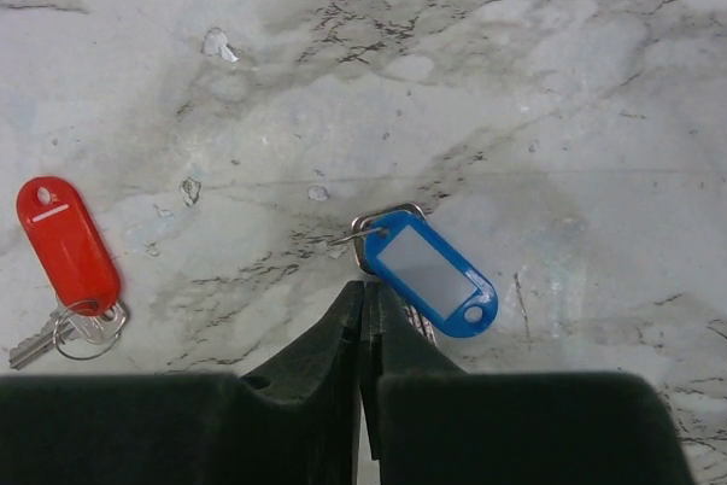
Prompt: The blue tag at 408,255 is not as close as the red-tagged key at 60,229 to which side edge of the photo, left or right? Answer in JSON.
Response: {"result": "left"}

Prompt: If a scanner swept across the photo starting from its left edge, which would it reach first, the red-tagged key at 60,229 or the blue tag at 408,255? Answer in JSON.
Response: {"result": "the red-tagged key"}

